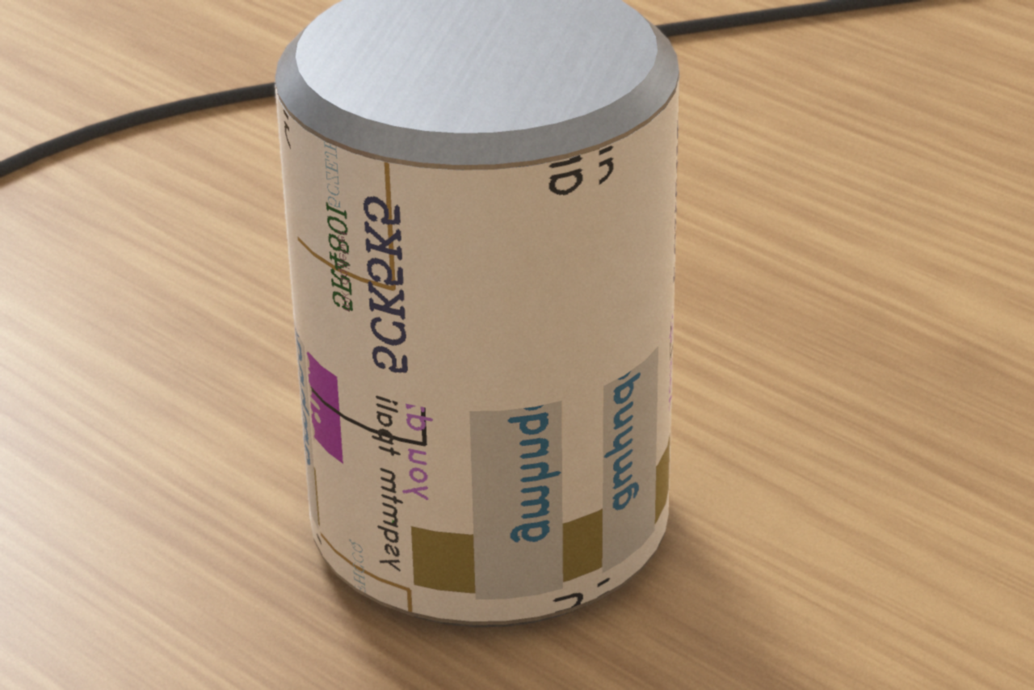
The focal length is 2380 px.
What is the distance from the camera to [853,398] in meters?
0.530

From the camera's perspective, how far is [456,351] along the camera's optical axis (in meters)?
0.426

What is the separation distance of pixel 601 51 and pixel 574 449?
74 millimetres

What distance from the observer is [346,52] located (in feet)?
1.418

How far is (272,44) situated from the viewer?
0.683 metres

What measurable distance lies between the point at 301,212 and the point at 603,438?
0.071 meters

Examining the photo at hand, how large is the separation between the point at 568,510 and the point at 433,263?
61mm

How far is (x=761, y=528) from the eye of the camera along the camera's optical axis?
492 millimetres

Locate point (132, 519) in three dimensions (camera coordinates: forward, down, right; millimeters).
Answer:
(498, 36, -80)

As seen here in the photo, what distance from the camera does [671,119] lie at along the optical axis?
16.88 inches

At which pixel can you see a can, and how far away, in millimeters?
(483,297), 420 millimeters

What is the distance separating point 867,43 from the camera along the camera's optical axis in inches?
26.68

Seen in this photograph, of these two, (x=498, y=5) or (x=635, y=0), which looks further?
(x=635, y=0)

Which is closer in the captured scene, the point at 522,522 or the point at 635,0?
the point at 522,522

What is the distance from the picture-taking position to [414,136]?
1.336 feet

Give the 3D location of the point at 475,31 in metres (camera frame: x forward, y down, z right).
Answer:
(0.439, -0.058, -0.008)

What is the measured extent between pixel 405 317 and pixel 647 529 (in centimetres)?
7.7
